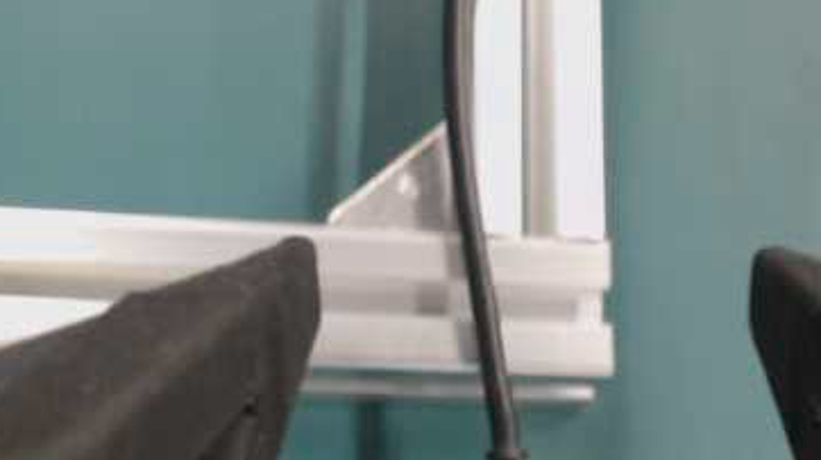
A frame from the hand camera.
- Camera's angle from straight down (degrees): 22
